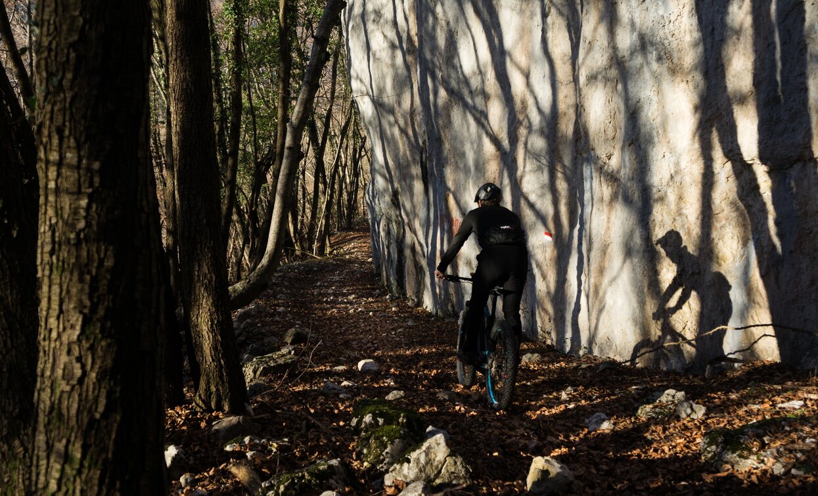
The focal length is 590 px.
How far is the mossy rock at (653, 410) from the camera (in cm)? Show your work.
Endpoints: (636, 411), (675, 409)
True size: about 31.3 cm
Apparent size = sqrt((675 - 636)^2 + (411 - 409)^2) = 39 px
Distance = focal length * true size / apparent size = 590 * 31.3 / 39 = 473.5 cm
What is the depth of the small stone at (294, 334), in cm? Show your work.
Endpoints: (283, 336), (308, 336)
True size: about 34.7 cm
Apparent size = 308 - 283 = 25 px
Distance = focal length * true size / apparent size = 590 * 34.7 / 25 = 818.9 cm
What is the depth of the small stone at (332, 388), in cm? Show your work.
Endpoints: (323, 383), (346, 393)
True size: about 24.2 cm
Apparent size = sqrt((346 - 323)^2 + (393 - 383)^2) = 25 px
Distance = focal length * true size / apparent size = 590 * 24.2 / 25 = 571.1 cm
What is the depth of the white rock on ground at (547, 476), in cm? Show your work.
Endpoints: (526, 479), (574, 479)
True size: about 29.1 cm
Apparent size = 574 - 526 = 48 px
Distance = focal length * true size / apparent size = 590 * 29.1 / 48 = 357.7 cm
